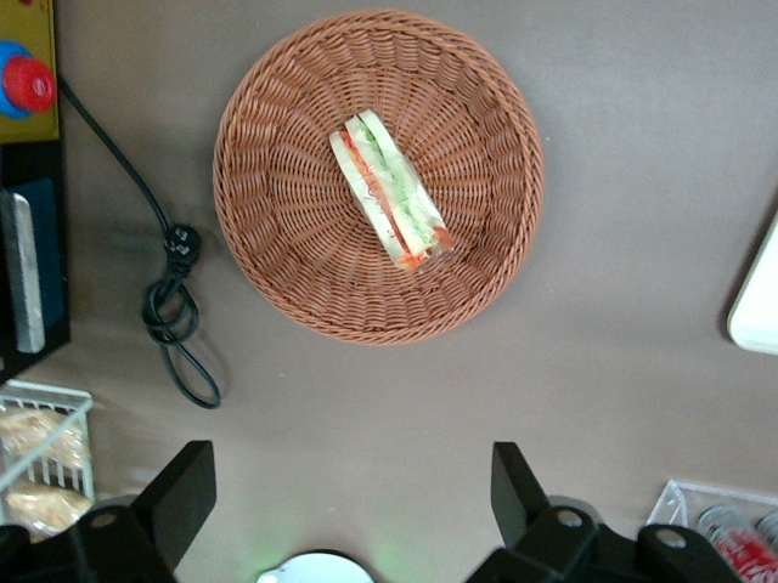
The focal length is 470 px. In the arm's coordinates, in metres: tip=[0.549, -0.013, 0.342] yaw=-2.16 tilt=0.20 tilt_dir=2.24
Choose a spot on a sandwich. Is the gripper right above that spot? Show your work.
Sandwich: pixel (398, 207)
Spot straight below the gripper: (399, 231)
Error right in the picture ≈ 0.004 m
Error up in the picture ≈ 0.043 m
Picture right, in the arm's axes = (cos(yaw), sin(yaw)) = (cos(-2.16), sin(-2.16)) = (-0.556, -0.831)
Picture up, in the arm's axes = (-sin(yaw), cos(yaw)) = (0.831, -0.556)
Move = error right × picture right + error up × picture up = 0.004 × (-0.556, -0.831) + 0.043 × (0.831, -0.556) = (0.034, -0.027) m
New position = tip + move = (0.549, -0.013) + (0.034, -0.027) = (0.583, -0.040) m
Distance to move = √(0.034² + (-0.027)²) = 0.043 m
Lined up (within 0.02 m)? 0.043 ≥ 0.02, so no
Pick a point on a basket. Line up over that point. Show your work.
Basket: pixel (300, 239)
Spot straight below the gripper: (399, 231)
Error right in the picture ≈ -0.100 m
Error up in the picture ≈ -0.007 m
Picture right, in the arm's axes = (cos(yaw), sin(yaw)) = (cos(-2.16), sin(-2.16)) = (-0.556, -0.831)
Picture up, in the arm's axes = (-sin(yaw), cos(yaw)) = (0.831, -0.556)
Move = error right × picture right + error up × picture up = -0.100 × (-0.556, -0.831) + (-0.007) × (0.831, -0.556) = (0.050, 0.087) m
New position = tip + move = (0.549, -0.013) + (0.050, 0.087) = (0.599, 0.074) m
Distance to move = √(0.050² + 0.087²) = 0.100 m
Lined up already (within 0.02 m)? 0.100 ≥ 0.02, so no
